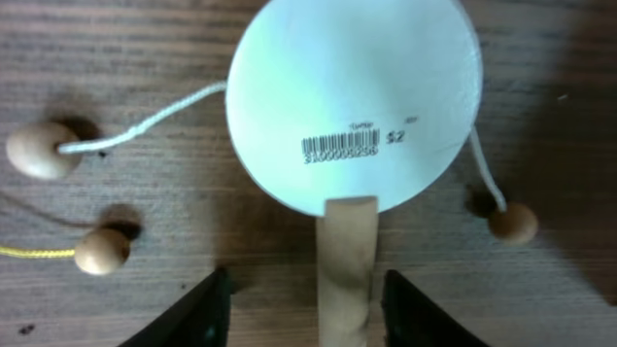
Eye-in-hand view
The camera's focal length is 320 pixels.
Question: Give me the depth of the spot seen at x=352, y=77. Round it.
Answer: Close to 6 cm.

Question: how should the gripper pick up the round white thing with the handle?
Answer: grip it gently by the wooden handle and watch that the strings don't snag.

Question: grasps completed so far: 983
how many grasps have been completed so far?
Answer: 983 grasps

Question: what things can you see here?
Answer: a pellet drum, wooden beads on strings, gripper fingers, a wooden surface

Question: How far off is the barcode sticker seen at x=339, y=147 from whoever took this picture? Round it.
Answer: 7 cm.

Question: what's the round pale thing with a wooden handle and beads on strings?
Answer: it looks like a toy pellet drum, the kind you twist to make the beads hit it.

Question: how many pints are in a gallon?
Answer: there are 8 pints in a gallon.

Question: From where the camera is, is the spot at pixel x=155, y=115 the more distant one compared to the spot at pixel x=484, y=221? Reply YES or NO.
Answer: NO

